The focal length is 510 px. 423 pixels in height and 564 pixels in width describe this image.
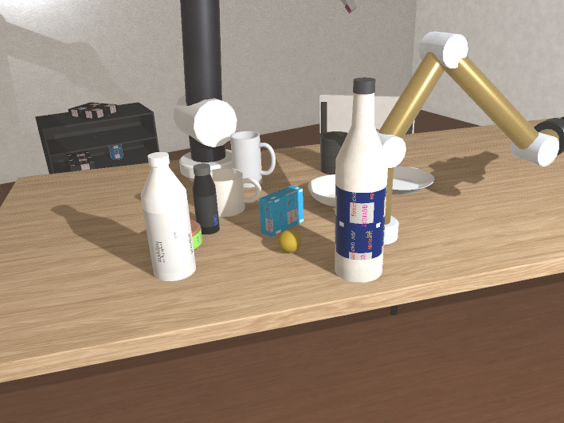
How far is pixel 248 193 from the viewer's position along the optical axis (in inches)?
44.16

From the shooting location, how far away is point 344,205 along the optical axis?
2.423ft

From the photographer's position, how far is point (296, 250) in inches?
34.20

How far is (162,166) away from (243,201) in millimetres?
304

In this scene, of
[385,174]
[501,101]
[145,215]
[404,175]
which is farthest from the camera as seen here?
[404,175]

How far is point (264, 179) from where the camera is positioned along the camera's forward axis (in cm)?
119.3

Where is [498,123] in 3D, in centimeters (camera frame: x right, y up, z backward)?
(36.6, 14.8, -85.3)

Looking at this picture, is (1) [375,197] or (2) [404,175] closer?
(1) [375,197]

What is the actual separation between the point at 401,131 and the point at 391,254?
0.205m

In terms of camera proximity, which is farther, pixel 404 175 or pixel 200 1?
pixel 404 175

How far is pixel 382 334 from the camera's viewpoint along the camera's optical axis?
2.058 metres

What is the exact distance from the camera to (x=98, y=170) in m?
1.289

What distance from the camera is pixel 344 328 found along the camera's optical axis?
2105 mm

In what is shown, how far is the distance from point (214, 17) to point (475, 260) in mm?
733

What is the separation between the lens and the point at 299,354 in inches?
77.59

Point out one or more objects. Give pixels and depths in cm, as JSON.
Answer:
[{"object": "bottle", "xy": [205, 199], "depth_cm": 91.8}, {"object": "ball", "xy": [289, 241], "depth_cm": 84.9}, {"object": "mug", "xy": [249, 155], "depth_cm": 112.0}]

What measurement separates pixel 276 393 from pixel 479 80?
1.341 meters

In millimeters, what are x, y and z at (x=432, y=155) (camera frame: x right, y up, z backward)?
(388, 144, -1305)
